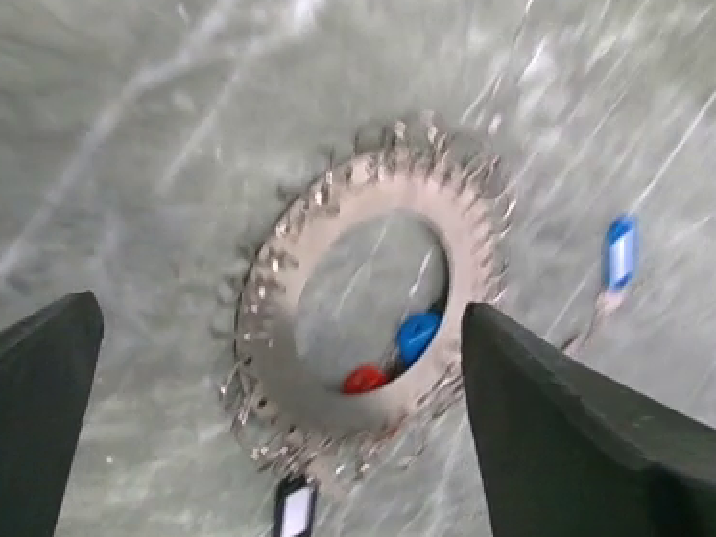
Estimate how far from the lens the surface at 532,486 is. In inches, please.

4 inches

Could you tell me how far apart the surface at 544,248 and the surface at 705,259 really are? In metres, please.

0.19 metres

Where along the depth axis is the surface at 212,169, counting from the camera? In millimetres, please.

261 millimetres

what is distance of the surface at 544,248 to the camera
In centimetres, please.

41 centimetres

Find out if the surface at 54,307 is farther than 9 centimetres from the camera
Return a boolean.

true

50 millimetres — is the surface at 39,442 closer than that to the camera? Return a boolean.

false

